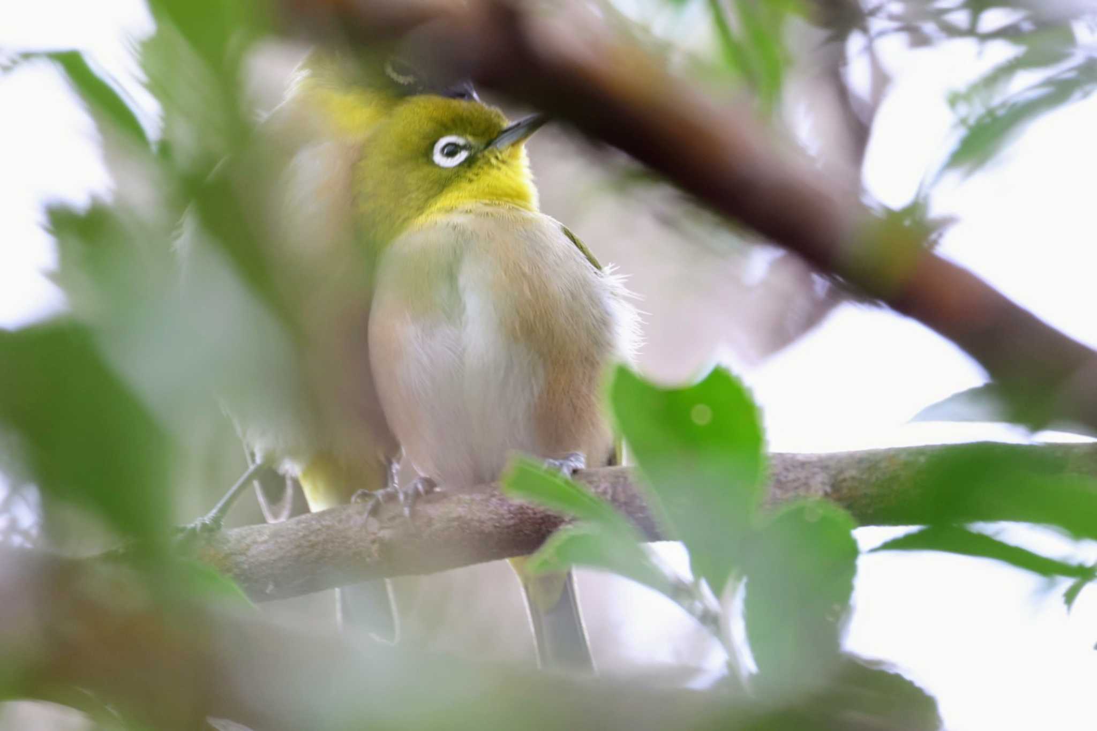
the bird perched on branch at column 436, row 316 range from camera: 0.266 m
